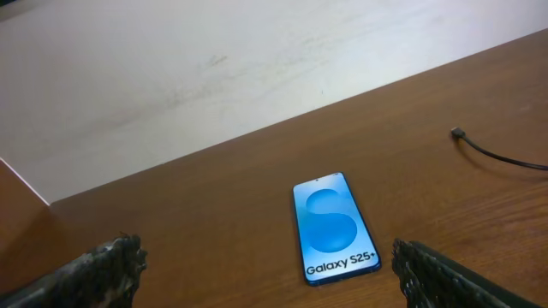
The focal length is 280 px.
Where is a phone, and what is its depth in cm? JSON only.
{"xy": [339, 253], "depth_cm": 28.6}
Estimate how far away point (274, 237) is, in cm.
34.2
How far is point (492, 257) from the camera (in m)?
0.24
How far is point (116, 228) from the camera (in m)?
0.48
